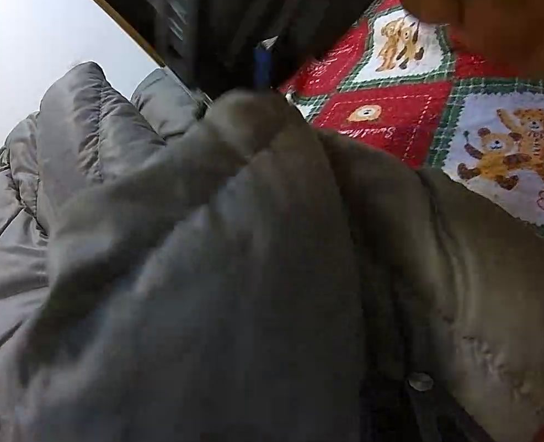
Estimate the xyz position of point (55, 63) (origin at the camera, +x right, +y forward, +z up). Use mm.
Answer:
(-1380, 1718, 1031)

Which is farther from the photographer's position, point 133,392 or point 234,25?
point 234,25

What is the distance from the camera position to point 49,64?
1699 mm

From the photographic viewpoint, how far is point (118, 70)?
6.495ft

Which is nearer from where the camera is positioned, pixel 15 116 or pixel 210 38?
pixel 210 38

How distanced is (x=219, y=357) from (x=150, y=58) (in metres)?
2.467

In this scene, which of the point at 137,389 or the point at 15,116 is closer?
the point at 137,389

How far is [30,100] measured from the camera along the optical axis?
1680 millimetres

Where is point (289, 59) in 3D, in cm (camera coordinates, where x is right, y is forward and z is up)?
(0.9, 13.5, 6.9)

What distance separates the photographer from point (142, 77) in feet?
6.846

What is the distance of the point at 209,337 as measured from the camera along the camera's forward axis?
0.070 metres

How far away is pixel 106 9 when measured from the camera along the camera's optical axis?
1812 mm

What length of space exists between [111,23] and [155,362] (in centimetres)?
249.4

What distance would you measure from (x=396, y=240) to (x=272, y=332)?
58mm

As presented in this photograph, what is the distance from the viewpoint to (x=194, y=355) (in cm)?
6.8

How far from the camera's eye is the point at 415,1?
8.8cm
